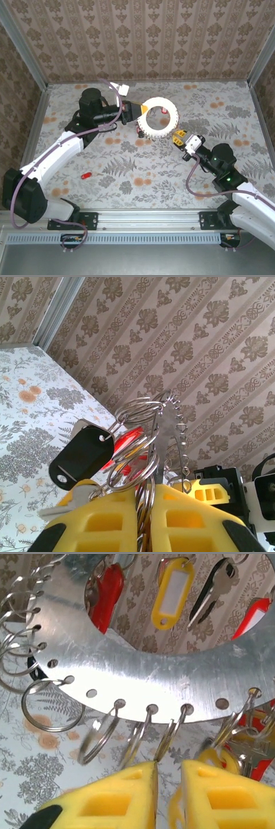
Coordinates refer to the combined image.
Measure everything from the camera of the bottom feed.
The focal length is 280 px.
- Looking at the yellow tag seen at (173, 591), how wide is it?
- The span of the yellow tag seen at (173, 591) from edge to edge is 2.0 cm.
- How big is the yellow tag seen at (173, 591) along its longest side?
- From one end to the other, the yellow tag seen at (173, 591) is roughly 5.3 cm.
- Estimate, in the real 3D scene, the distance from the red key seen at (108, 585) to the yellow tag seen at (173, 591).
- Taking depth into account, the red key seen at (108, 585) and the yellow tag seen at (173, 591) are 4.5 cm apart.
